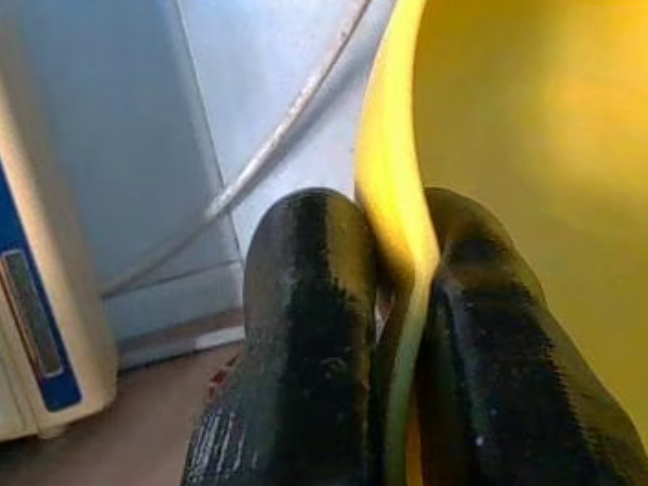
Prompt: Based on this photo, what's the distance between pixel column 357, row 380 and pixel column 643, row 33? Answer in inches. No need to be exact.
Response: The direct distance between pixel column 357, row 380 and pixel column 643, row 33 works out to 5 inches.

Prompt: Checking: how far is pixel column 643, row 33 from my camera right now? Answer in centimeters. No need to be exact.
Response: From the viewpoint of this photo, pixel column 643, row 33 is 15 centimeters away.

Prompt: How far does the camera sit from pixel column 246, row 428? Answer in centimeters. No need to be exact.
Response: The distance between the lens and pixel column 246, row 428 is 6 centimeters.

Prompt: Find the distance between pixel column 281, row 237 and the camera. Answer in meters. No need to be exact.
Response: Measured from the camera, pixel column 281, row 237 is 0.09 meters away.

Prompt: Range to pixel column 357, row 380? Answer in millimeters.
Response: Along the camera's viewing axis, pixel column 357, row 380 is 65 millimeters out.

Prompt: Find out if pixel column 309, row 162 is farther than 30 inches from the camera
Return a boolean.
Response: False

